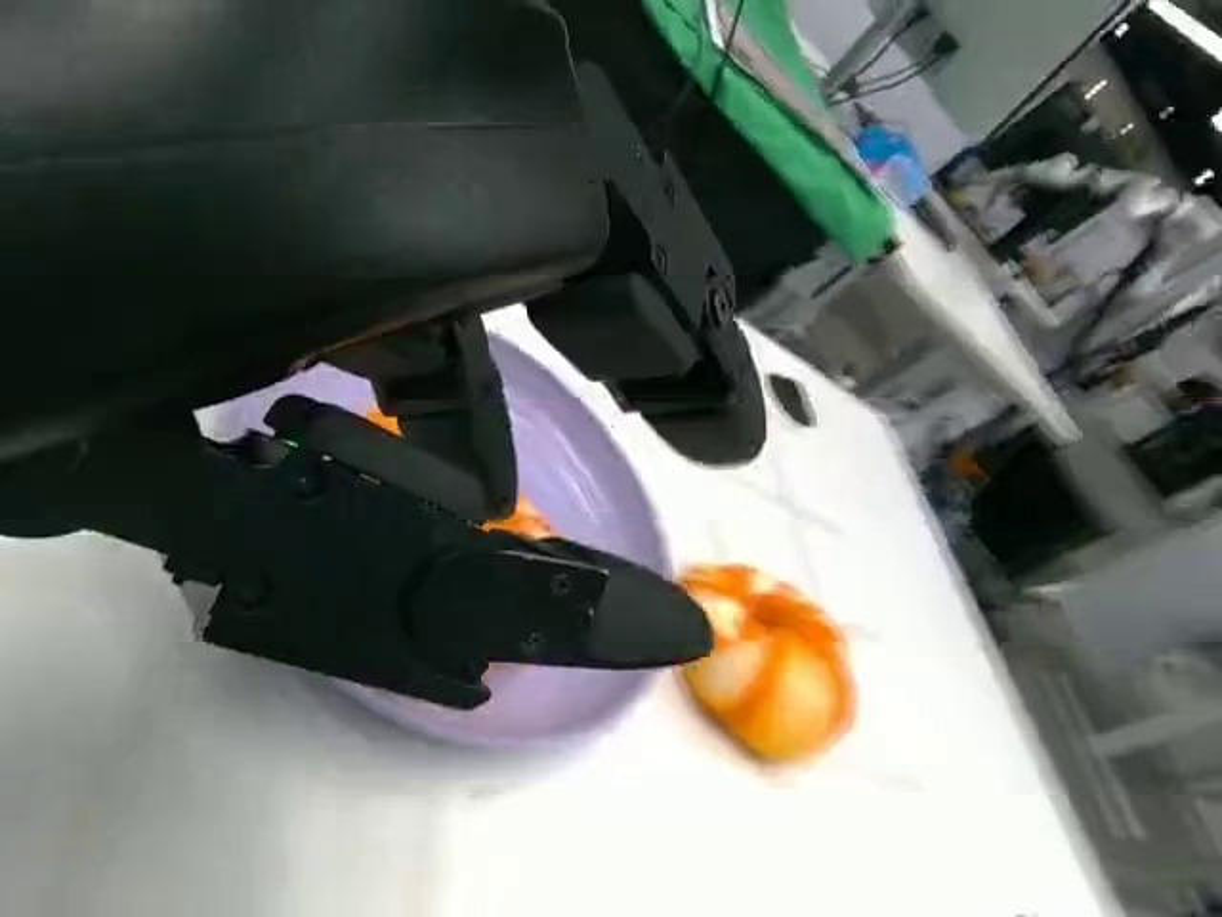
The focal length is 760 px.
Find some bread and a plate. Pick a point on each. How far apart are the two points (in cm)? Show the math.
Bread: at (776, 665), depth ≈ 34.1 cm
Plate: at (583, 501), depth ≈ 36.9 cm
Gap in the image plane ≈ 11.5 cm
Depth gap = 36.9 − 34.1 = 2.8 cm
Distance = √(gap in the image plane² + depth gap²) = √(11.5² + 2.8²) = 11.8 cm
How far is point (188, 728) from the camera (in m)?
0.208
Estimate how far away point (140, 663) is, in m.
0.209
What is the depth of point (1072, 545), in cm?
258.7
